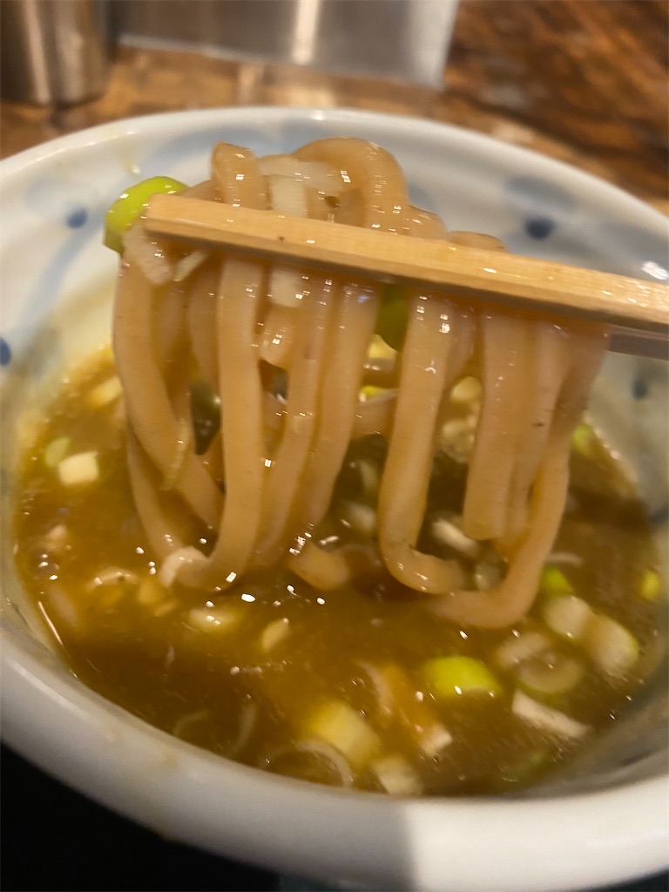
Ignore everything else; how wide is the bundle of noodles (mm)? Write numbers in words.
eighty-four millimetres
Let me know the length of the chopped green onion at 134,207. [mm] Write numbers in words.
fifteen millimetres
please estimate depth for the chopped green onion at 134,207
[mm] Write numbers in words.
one hundred sixty millimetres
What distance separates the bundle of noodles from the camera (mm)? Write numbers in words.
one hundred sixty-two millimetres
